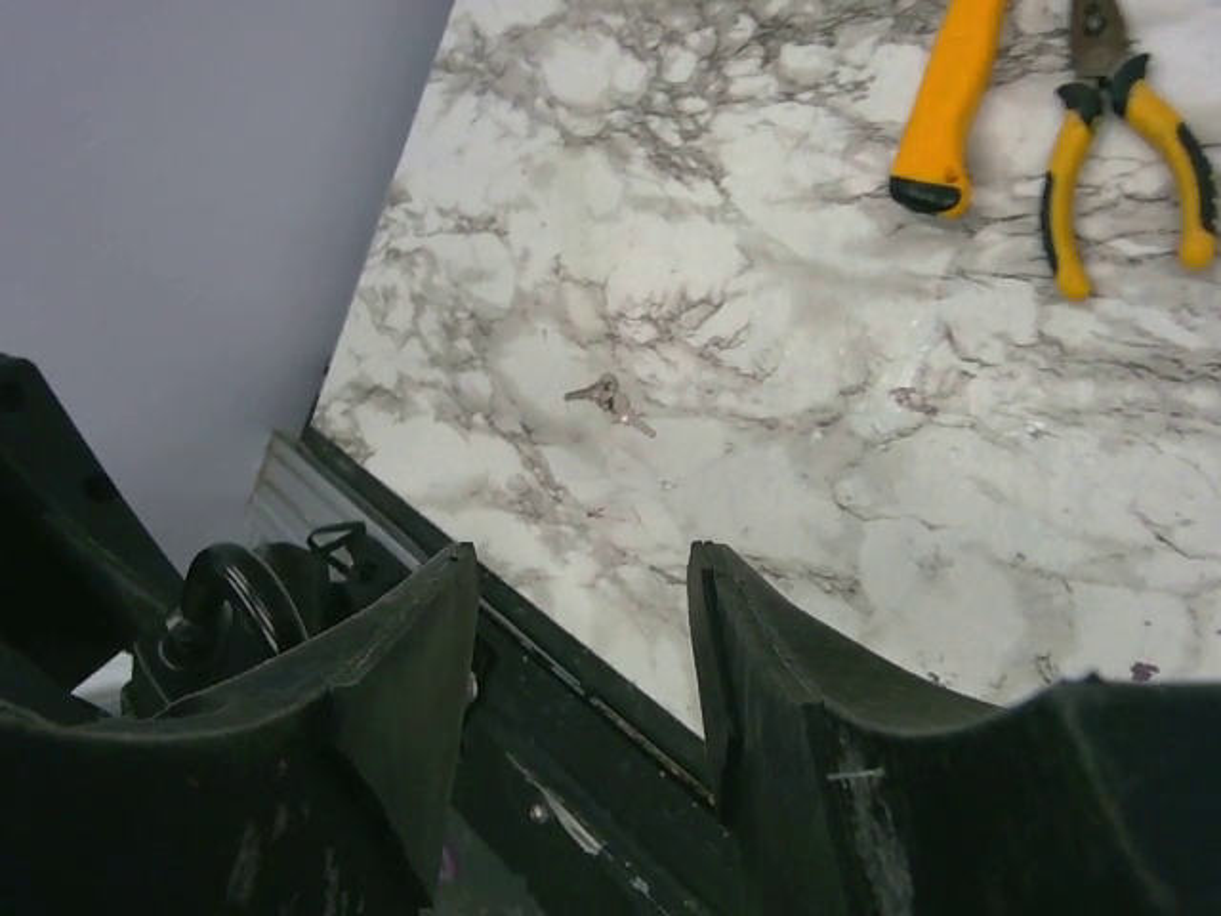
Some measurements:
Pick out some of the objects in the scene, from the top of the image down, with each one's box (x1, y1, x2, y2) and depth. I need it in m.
- yellow pliers: [1040, 0, 1217, 300], 0.315 m
- orange utility knife: [889, 0, 1007, 218], 0.343 m
- small metal key: [565, 374, 620, 410], 0.478 m
- small metal key: [605, 391, 656, 439], 0.471 m

